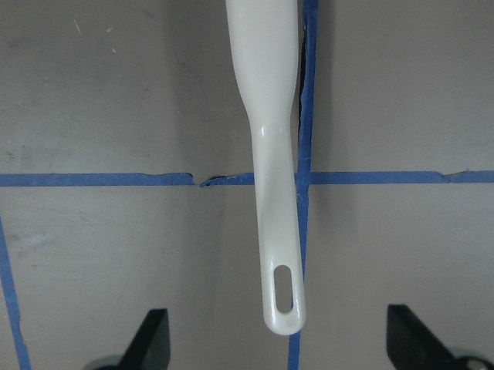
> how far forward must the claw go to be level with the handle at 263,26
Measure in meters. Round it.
0.05 m along the approach axis.
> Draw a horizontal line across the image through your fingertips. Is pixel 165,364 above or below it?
Pixel 165,364 appears below the fingertips in the image.
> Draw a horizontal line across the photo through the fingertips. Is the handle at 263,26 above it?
Yes.
